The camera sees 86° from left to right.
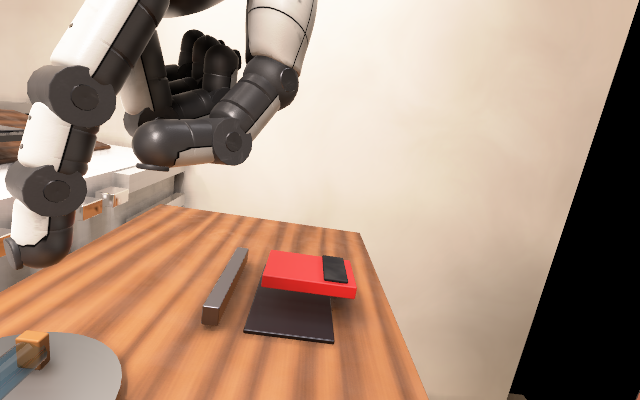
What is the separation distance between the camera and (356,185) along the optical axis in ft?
3.935

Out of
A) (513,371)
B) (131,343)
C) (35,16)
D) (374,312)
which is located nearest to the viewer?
(131,343)

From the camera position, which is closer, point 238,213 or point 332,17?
point 332,17

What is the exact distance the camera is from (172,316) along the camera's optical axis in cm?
41.8

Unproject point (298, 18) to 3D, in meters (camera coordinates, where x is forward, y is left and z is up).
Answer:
(0.178, 0.011, 0.094)

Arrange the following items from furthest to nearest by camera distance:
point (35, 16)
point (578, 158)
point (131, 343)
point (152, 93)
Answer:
point (578, 158)
point (35, 16)
point (131, 343)
point (152, 93)

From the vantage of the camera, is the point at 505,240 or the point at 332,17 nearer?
the point at 332,17

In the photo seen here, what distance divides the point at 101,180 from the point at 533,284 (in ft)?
4.744

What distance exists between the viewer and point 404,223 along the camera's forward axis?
48.62 inches

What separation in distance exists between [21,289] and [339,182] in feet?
2.964

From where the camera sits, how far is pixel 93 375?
0.300 meters

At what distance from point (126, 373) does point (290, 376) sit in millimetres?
155

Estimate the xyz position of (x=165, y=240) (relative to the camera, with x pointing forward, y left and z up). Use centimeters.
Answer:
(63.4, 28.5, -7.5)

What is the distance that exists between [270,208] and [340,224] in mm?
255

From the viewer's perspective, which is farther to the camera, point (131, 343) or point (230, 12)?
point (230, 12)

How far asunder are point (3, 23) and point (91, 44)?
1381mm

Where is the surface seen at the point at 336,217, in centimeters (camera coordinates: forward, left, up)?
(122.4, -5.9, -6.2)

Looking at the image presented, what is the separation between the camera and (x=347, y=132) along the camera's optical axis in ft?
3.797

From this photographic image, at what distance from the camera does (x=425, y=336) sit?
134.2 cm

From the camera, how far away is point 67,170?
12.8cm

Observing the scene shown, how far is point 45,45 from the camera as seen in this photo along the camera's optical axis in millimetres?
1077

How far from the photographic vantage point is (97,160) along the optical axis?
0.880 metres

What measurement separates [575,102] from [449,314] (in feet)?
2.833
